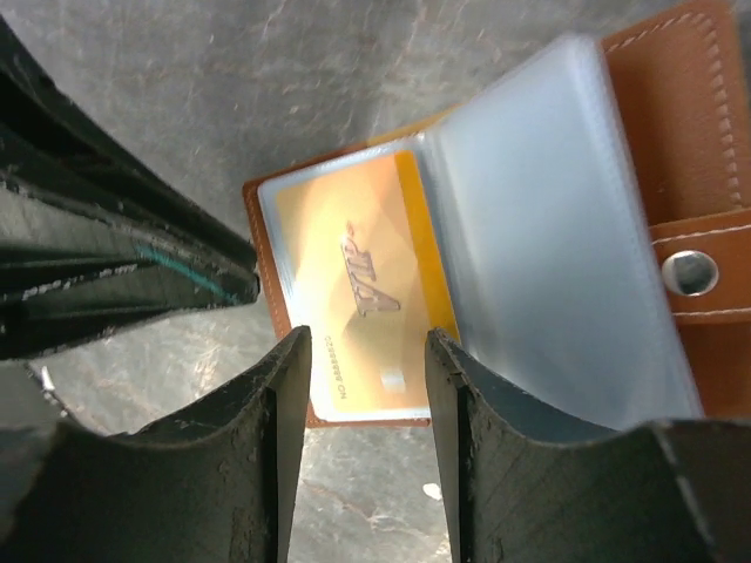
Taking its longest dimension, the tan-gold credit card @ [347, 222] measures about 4 inches.
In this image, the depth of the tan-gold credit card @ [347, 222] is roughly 6 inches.
